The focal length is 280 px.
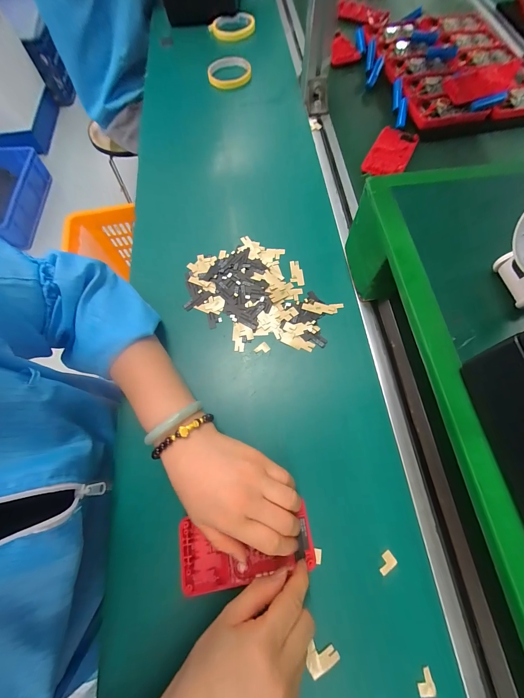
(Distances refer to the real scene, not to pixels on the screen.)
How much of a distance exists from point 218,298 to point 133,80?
0.748 meters

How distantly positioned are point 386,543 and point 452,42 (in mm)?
1015

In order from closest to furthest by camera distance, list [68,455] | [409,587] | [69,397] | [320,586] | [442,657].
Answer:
[68,455] → [69,397] → [442,657] → [409,587] → [320,586]

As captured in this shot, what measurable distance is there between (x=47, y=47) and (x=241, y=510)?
102.43 inches

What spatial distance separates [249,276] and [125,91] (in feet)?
2.513

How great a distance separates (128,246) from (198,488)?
3.455ft

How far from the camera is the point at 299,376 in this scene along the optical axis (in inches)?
30.75

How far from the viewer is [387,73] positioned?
0.498 metres

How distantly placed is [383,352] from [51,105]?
7.385 ft

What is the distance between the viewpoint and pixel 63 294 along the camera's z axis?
275 millimetres

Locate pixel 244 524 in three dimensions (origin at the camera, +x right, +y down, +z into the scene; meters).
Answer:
(-0.014, 0.140, 0.224)

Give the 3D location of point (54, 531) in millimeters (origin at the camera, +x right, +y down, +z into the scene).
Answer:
(-139, 122, 188)

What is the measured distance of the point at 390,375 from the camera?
333 mm

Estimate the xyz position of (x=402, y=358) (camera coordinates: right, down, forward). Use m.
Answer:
(0.165, 0.011, 0.329)

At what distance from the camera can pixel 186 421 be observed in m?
0.251

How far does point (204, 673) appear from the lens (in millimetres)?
198

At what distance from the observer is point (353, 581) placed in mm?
615

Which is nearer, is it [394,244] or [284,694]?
[284,694]

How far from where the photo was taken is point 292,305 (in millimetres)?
365

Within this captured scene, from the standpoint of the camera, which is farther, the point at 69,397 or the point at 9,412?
the point at 69,397

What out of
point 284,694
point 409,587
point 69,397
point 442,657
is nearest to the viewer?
point 284,694

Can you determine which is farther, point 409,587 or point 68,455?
point 409,587

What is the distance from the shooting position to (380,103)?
502 millimetres
